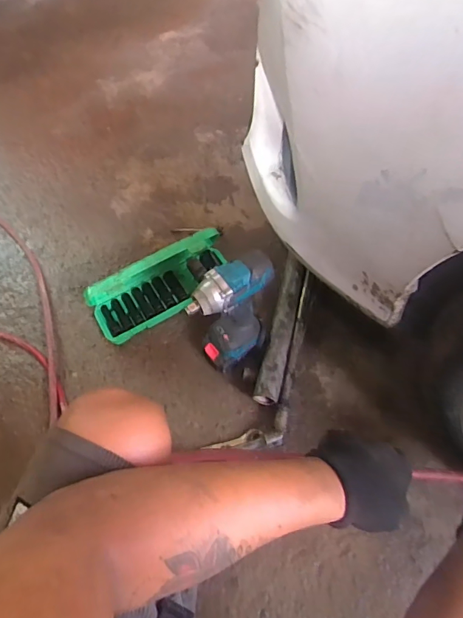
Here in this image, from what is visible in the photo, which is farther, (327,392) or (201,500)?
(327,392)

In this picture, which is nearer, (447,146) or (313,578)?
(447,146)

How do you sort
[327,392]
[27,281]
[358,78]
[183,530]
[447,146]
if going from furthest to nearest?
[27,281] → [327,392] → [358,78] → [447,146] → [183,530]

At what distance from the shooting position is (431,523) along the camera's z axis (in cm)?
65.2

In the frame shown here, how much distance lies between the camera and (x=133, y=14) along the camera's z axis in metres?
1.510

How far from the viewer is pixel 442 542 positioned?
2.090 feet

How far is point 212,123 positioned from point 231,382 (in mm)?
757

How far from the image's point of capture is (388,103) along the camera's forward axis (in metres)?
0.367

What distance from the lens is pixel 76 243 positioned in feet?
3.323

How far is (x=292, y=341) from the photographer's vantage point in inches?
31.53

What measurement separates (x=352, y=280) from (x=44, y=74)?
1306 mm

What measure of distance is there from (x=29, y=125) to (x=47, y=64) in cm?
32.2

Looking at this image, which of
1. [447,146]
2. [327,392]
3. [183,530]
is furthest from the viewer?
[327,392]

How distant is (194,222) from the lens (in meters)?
1.024

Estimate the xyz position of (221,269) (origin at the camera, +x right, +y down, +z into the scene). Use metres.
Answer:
(-0.015, -0.059, 0.656)

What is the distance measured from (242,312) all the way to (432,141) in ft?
1.524

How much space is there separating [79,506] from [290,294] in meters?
0.619

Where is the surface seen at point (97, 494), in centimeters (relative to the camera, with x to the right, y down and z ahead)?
(-8.8, 12.2, 28.5)

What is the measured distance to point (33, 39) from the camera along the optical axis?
1495 mm

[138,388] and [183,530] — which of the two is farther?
[138,388]

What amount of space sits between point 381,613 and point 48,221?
3.332ft

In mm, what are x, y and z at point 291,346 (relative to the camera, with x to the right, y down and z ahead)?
(110, 69, 798)

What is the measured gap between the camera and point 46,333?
34.48 inches
